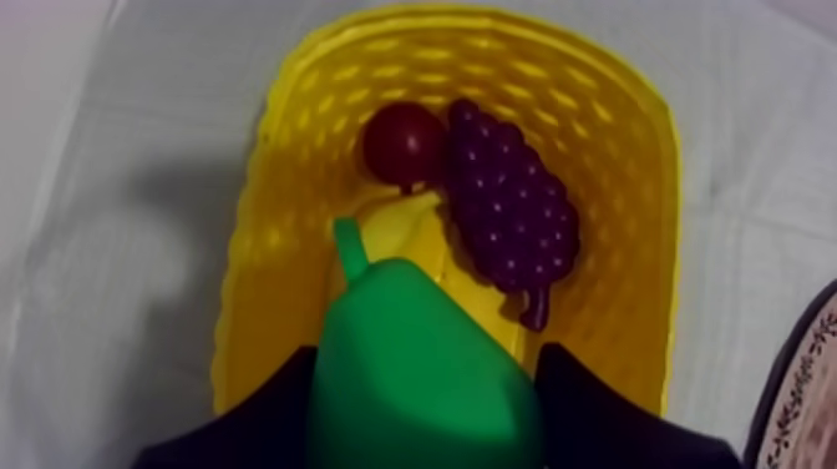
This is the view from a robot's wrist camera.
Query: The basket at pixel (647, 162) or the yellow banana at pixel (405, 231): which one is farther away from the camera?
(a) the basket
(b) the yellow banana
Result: b
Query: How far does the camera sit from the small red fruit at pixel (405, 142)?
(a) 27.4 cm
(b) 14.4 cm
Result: a
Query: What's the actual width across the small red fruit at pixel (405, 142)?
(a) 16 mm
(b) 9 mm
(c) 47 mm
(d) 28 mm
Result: c
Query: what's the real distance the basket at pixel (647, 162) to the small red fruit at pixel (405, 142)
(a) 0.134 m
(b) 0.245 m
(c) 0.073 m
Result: a
